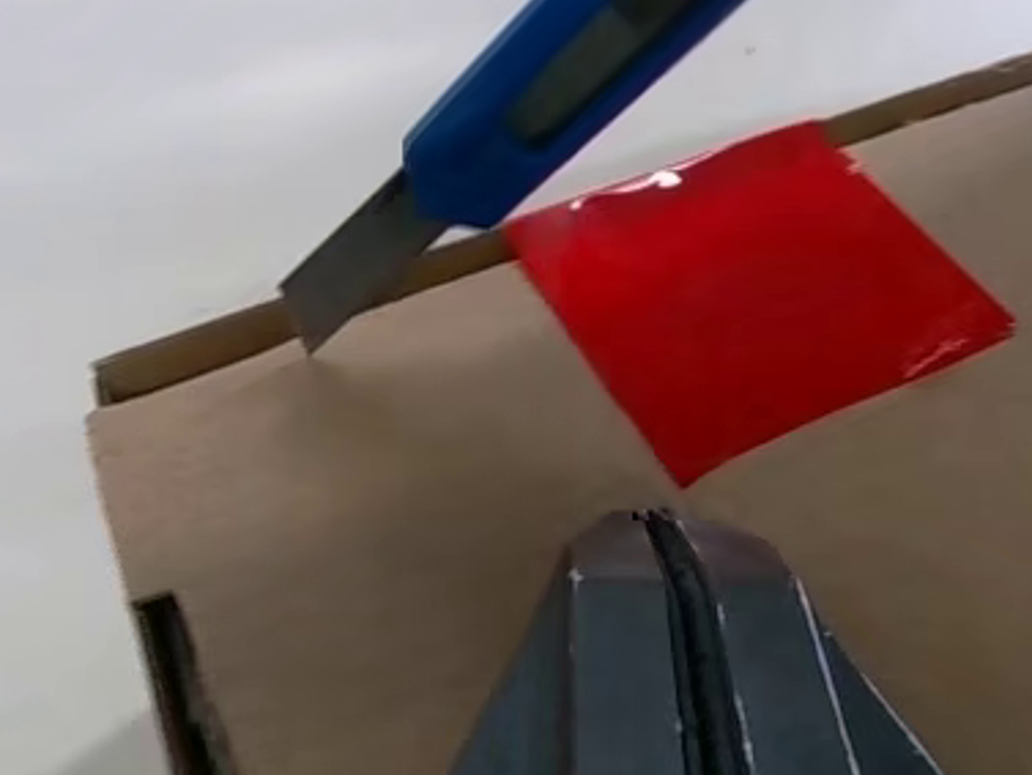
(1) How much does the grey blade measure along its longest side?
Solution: 0.8 inches
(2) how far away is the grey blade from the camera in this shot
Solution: 5.1 inches
